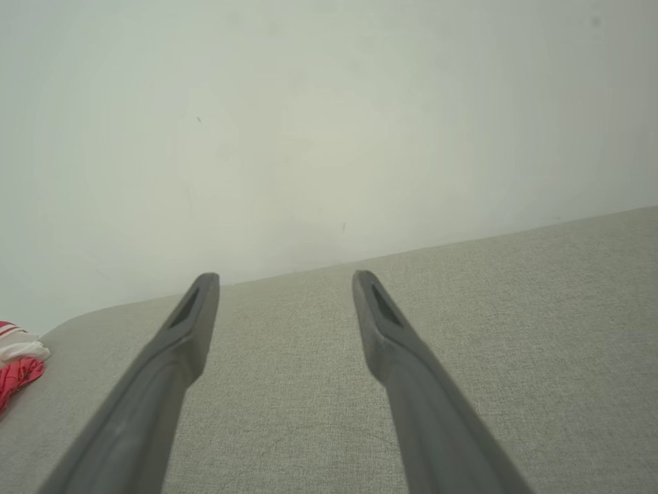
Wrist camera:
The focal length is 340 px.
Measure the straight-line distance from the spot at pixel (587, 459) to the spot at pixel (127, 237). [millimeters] 786
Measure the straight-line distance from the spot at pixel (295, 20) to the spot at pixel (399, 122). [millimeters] 209
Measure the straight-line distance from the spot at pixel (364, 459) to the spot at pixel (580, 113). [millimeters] 547
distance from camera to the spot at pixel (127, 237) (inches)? 27.3
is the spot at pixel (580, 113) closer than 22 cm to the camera no
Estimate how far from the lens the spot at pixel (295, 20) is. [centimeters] 49.9
